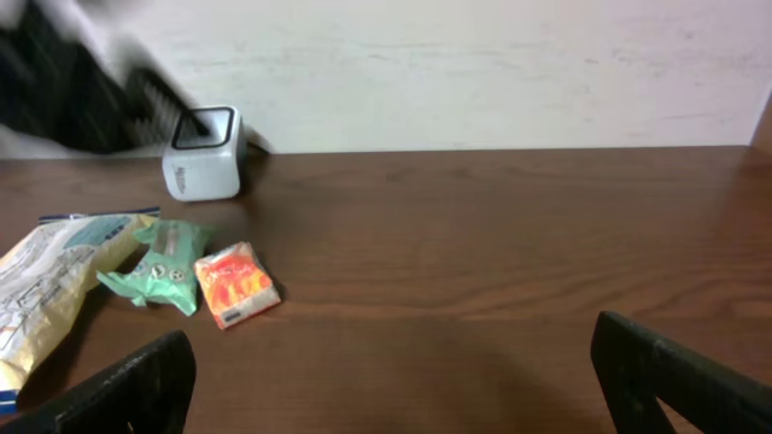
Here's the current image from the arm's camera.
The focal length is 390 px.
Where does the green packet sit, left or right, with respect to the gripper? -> left
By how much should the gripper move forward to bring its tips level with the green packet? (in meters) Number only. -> 0.199
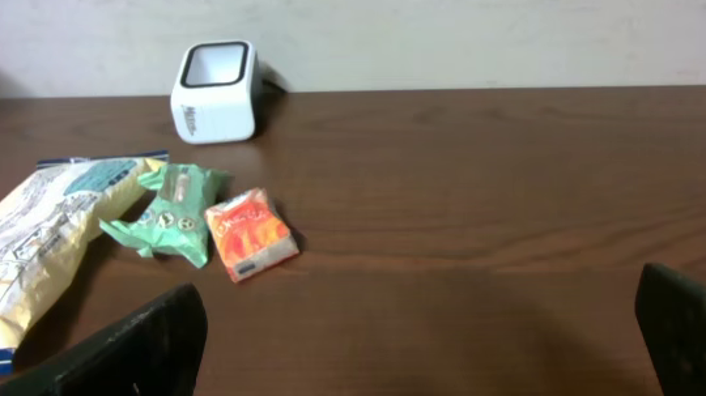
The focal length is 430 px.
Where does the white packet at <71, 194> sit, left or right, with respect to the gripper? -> left
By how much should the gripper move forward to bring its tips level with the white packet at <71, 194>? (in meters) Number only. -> 0.227
